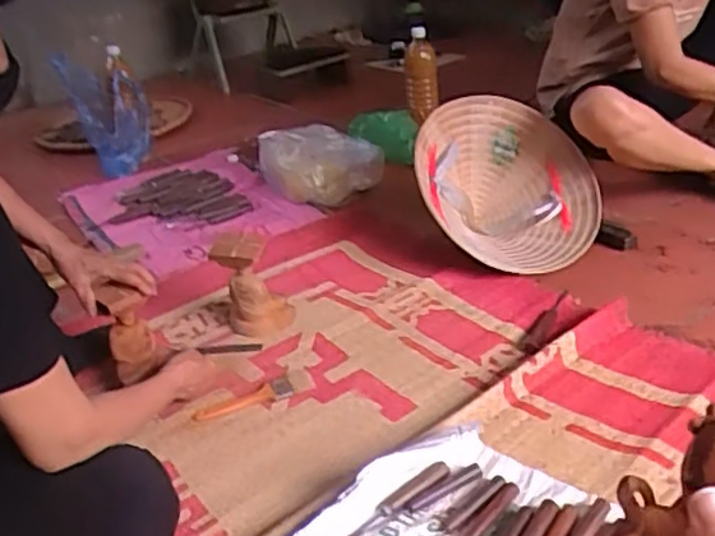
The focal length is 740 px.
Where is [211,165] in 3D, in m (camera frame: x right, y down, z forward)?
(-0.366, -0.257, 1.856)

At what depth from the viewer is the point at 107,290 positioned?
108.6cm

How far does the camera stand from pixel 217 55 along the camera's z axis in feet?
7.95

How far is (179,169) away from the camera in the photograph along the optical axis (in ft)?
5.92

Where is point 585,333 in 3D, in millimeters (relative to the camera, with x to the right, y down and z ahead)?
(364, 105, 1186)

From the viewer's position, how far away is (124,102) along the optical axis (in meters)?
1.80

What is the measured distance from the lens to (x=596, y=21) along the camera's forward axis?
5.313 feet

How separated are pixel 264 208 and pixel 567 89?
28.37 inches

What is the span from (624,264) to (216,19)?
1.52m

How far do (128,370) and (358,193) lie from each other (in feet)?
2.35

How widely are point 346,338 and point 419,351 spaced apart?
126mm

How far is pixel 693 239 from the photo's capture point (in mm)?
1452

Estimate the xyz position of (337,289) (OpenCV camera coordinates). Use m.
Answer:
(-0.036, 0.039, 1.364)

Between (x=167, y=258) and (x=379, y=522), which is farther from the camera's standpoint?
(x=167, y=258)

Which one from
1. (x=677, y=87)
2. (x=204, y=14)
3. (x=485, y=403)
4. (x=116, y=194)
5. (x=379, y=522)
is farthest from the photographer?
(x=204, y=14)

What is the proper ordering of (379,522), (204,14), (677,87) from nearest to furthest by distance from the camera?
1. (379,522)
2. (677,87)
3. (204,14)

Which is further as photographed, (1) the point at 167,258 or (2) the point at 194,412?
(1) the point at 167,258

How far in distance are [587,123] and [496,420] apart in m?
0.65

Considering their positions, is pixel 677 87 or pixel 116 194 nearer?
pixel 677 87

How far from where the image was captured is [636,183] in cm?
159.2

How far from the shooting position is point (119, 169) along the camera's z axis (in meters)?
1.85

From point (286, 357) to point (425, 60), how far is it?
87.3 cm

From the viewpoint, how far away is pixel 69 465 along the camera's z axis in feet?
2.71
